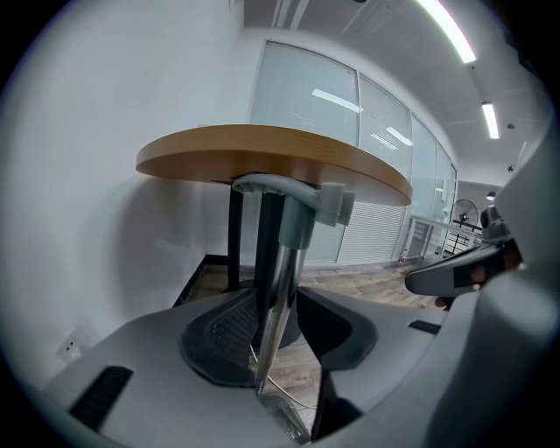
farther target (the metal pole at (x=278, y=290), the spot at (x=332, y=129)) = the spot at (x=332, y=129)
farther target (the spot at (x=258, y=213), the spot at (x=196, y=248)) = the spot at (x=258, y=213)
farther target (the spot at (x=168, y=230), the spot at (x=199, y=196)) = the spot at (x=199, y=196)
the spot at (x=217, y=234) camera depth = 1.09 meters
